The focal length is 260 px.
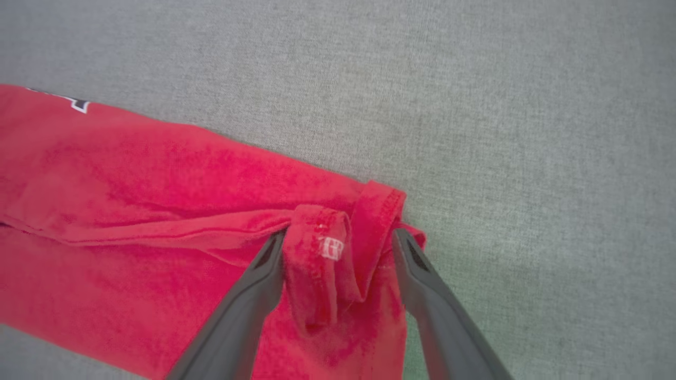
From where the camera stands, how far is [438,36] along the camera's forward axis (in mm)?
170

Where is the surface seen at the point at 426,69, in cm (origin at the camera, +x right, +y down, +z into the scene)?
(5.7, -7.5, 16.3)

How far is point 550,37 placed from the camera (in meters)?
0.166

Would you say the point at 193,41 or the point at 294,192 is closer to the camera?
the point at 294,192

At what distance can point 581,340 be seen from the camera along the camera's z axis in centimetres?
12.2

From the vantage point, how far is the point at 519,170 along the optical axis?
143 millimetres

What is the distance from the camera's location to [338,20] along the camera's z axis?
0.585 ft

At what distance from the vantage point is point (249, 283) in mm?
76

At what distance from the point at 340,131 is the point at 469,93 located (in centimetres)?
8.2

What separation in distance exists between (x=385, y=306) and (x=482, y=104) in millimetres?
128

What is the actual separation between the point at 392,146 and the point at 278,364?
0.424 feet

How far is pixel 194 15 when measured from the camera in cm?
18.9

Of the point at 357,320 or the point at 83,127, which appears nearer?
the point at 357,320

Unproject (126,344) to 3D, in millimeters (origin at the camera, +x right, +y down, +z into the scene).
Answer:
(-118, 87, 139)

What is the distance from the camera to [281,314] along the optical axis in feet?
0.421

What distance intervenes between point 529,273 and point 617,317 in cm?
4.9

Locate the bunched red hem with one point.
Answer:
(338, 248)
